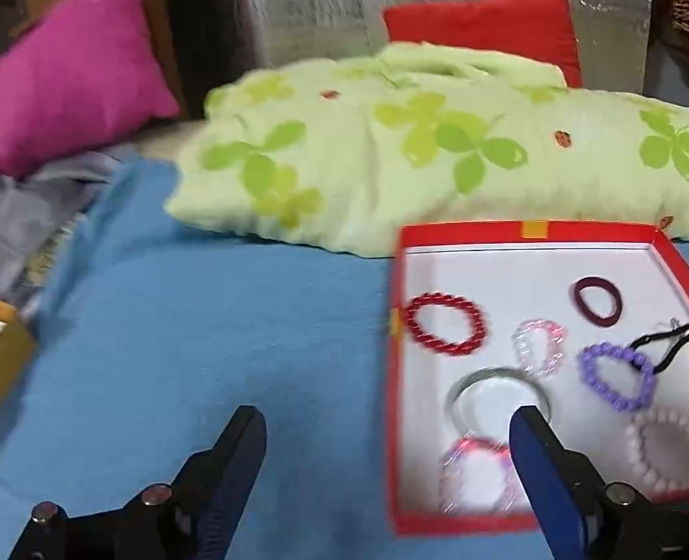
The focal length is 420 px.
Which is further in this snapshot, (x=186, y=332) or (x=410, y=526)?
(x=186, y=332)

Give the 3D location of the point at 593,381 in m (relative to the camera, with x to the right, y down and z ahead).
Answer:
(0.165, 0.067, 0.232)

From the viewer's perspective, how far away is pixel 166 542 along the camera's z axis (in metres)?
0.062

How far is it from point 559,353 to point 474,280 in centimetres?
10.2

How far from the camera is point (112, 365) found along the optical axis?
0.330m

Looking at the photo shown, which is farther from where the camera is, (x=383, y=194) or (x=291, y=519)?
(x=383, y=194)

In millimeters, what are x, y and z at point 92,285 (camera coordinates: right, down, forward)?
(-311, 2, 441)

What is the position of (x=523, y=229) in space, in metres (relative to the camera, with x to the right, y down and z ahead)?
(0.166, -0.049, 0.358)

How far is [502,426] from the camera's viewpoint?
0.755 feet

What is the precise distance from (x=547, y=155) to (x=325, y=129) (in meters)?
0.217

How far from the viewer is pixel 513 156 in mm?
356

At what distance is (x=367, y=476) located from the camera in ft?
0.741

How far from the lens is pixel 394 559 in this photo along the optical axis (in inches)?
7.19

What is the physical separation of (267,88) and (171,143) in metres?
0.274

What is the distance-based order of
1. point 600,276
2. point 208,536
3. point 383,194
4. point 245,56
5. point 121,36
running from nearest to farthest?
1. point 208,536
2. point 600,276
3. point 383,194
4. point 121,36
5. point 245,56

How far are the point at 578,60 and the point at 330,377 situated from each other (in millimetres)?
864

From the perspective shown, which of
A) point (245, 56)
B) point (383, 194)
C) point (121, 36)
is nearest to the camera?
point (383, 194)

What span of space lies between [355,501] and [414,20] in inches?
34.86

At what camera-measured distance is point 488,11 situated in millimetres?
703

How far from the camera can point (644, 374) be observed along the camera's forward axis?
0.736 feet

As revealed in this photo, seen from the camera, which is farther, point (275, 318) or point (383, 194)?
point (383, 194)

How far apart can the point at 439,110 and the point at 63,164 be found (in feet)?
2.022

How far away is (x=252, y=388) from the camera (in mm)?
293
